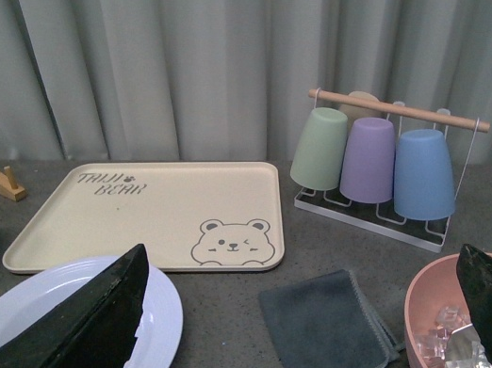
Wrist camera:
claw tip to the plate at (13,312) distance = 43.3 cm
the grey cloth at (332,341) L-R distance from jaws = 6.4 cm to the right
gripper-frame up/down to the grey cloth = 28.8 cm down
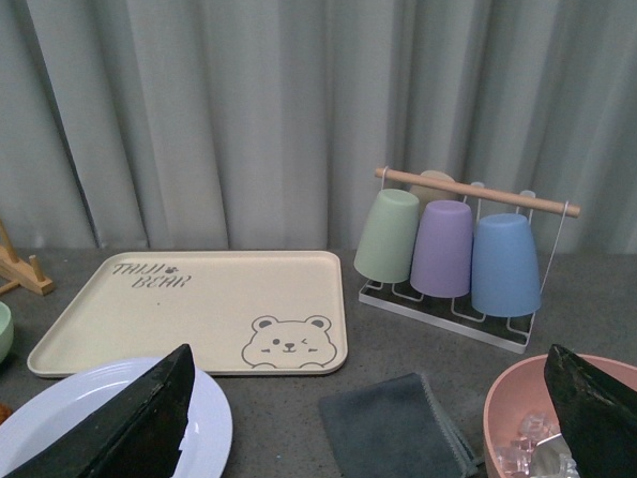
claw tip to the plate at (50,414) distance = 43.5 cm
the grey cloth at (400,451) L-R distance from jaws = 6.2 cm to the right
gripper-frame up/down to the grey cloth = 28.9 cm down
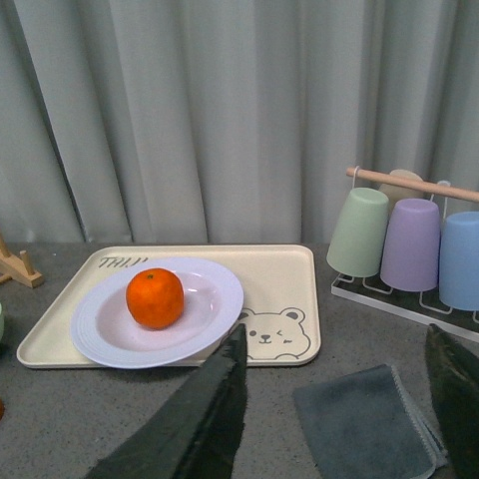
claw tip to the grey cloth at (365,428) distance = 34.9 cm
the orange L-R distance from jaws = 18.8 cm to the left
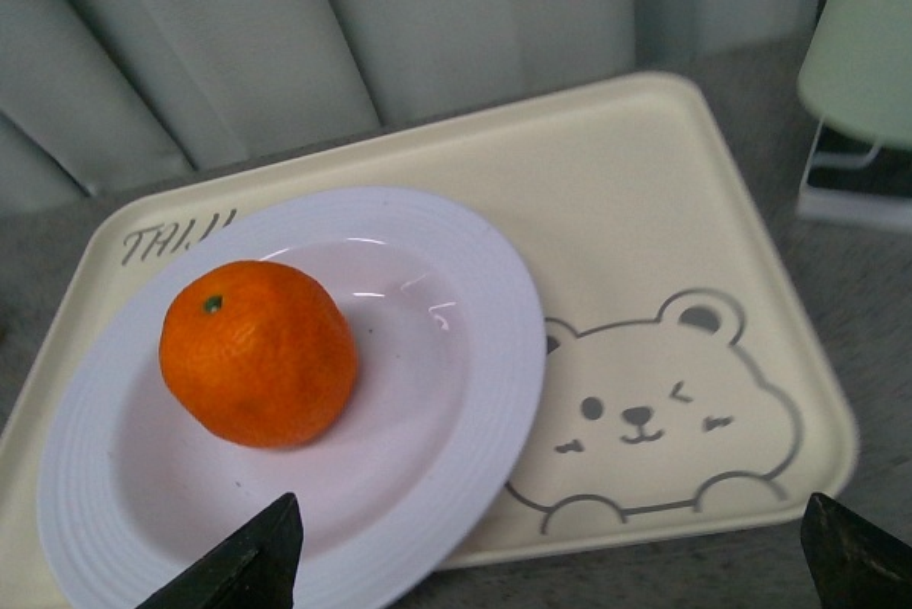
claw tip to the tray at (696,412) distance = 15.4 cm
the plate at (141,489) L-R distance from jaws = 15.2 cm to the left
